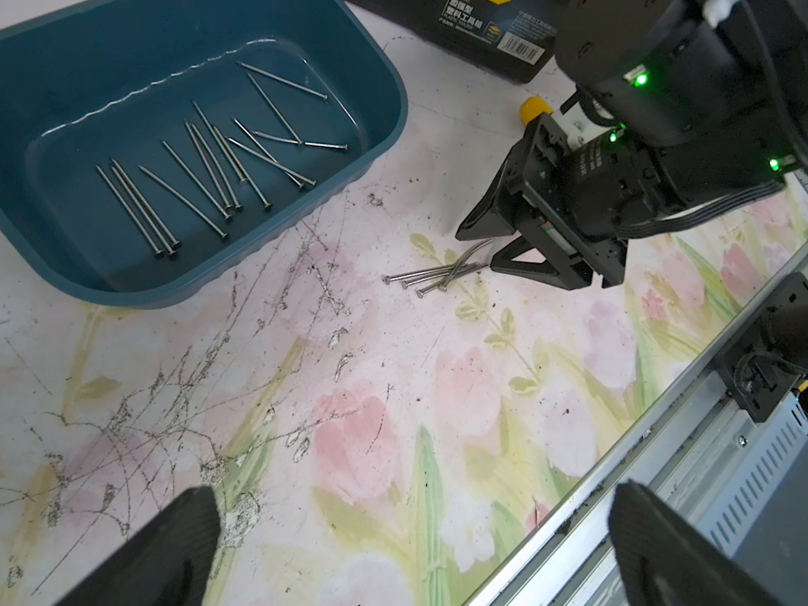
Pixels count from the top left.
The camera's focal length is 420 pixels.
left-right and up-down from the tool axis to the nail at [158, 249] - Left: 16.8 cm; down: 2.4 cm.
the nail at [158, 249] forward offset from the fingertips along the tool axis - 19.0 cm.
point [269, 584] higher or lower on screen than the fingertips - Lower.
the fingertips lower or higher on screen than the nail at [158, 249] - Lower.
